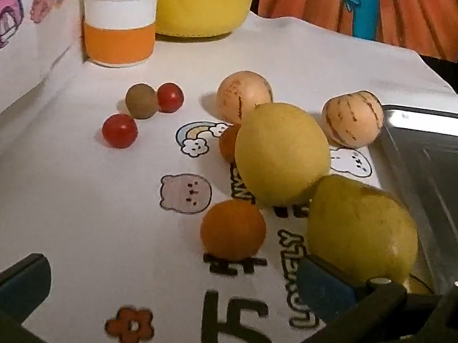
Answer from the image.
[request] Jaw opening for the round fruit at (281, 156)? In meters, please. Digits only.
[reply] 0.05
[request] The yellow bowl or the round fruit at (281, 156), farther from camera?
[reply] yellow bowl
